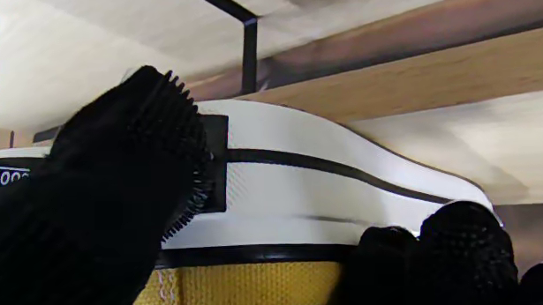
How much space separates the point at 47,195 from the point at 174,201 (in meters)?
0.02

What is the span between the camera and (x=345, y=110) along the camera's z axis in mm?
119

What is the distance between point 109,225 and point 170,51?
47.6cm

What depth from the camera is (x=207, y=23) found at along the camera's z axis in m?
0.45

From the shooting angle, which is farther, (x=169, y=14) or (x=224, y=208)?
(x=169, y=14)

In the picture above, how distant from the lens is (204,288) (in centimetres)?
10.3

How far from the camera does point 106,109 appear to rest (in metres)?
0.08

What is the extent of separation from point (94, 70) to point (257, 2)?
0.27 metres

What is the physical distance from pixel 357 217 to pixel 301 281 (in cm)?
2.2

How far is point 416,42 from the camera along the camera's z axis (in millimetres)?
397

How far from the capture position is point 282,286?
0.349ft

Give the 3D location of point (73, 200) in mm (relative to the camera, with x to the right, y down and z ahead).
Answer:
(-27, 7, 67)

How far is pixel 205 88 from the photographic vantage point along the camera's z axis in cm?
57.3

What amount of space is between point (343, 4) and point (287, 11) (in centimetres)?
4.7

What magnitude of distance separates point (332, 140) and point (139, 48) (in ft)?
1.45

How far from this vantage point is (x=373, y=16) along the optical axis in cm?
41.3

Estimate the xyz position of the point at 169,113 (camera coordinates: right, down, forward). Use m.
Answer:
(-0.017, -0.006, 0.084)

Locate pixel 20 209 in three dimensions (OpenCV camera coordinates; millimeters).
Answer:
(-32, 7, 63)

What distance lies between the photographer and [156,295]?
0.338 feet
